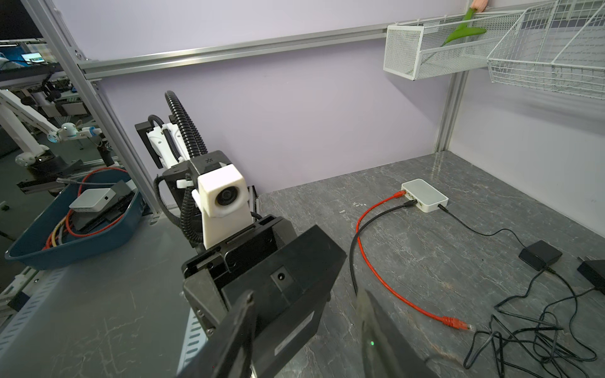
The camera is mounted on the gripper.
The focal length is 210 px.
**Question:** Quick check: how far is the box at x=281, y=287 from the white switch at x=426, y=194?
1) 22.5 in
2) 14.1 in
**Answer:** 1

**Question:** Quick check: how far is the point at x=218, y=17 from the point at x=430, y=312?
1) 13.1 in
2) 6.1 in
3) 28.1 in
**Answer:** 3

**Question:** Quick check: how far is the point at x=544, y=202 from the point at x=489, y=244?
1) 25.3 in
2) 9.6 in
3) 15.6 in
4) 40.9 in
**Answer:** 2

